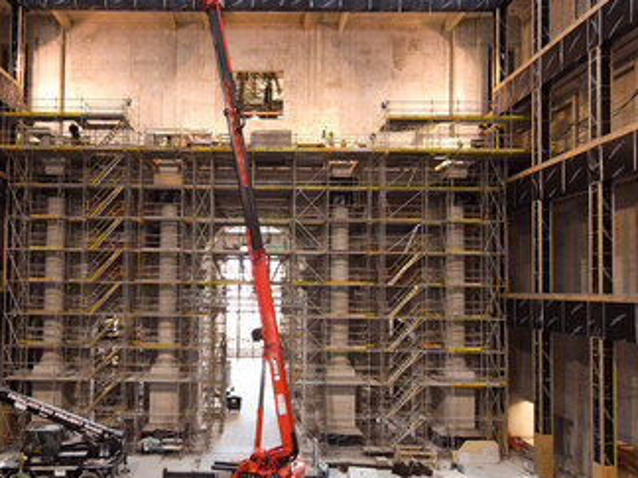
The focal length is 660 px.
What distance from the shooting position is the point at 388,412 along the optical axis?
22576 millimetres

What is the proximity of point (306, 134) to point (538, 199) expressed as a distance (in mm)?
8693

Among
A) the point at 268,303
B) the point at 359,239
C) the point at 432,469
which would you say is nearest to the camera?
the point at 268,303

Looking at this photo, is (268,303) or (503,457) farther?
(503,457)

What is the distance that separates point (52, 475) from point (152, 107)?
13808 mm

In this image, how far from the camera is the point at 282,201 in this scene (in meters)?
24.2

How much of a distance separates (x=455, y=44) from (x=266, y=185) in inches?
381

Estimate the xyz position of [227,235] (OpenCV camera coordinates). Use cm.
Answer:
(-366, -16, 2600)

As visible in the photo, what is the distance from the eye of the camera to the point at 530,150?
22266mm

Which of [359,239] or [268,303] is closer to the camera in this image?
[268,303]

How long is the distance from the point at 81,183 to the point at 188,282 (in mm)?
5086

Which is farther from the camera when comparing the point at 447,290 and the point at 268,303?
the point at 447,290

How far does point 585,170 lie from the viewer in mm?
18174

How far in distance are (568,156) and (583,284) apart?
4.27 metres

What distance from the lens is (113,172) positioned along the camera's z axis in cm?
2255

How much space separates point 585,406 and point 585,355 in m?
1.49

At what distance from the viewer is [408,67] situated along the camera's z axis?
25.8 m

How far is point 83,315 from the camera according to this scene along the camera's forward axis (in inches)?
858

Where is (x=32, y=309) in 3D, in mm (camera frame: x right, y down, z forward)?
(-9752, 2419, 21749)

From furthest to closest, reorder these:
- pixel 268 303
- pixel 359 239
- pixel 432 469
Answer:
pixel 359 239 > pixel 432 469 > pixel 268 303

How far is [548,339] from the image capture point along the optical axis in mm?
20634

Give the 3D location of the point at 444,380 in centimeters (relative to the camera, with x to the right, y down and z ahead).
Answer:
(403, 464, 2251)

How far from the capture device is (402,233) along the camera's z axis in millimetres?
24673
